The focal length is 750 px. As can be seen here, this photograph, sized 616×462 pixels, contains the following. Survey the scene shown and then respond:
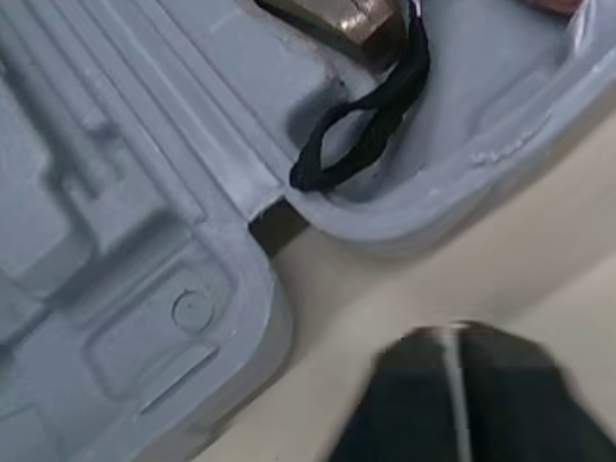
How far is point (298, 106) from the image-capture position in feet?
0.439

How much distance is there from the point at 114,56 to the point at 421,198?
6.5 centimetres

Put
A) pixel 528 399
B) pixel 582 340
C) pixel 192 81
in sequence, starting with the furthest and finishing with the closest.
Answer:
1. pixel 192 81
2. pixel 582 340
3. pixel 528 399

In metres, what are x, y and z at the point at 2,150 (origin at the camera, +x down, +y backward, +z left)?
(-0.015, -0.146, 0.056)

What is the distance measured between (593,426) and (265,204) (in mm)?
67

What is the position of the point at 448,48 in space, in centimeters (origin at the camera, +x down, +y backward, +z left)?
(-3.3, -13.8, -2.6)

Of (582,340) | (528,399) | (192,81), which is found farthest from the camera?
(192,81)

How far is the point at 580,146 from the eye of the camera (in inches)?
5.11

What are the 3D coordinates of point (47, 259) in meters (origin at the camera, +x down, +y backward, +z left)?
(0.005, -0.137, 0.046)

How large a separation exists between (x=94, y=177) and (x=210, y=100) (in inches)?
1.01

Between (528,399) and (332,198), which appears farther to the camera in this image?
(332,198)

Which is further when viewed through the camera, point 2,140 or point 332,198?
point 2,140

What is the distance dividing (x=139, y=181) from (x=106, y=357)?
0.032m

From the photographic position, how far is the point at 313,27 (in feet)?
0.467

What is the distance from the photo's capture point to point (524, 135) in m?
0.111

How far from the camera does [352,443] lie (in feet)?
0.243

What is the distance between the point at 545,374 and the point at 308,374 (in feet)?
0.195

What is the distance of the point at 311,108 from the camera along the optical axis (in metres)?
0.134

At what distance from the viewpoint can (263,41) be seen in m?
0.140

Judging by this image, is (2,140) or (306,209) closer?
(306,209)

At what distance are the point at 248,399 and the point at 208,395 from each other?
0.88 inches

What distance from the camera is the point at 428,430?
72 millimetres

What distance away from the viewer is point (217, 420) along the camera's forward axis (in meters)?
0.134
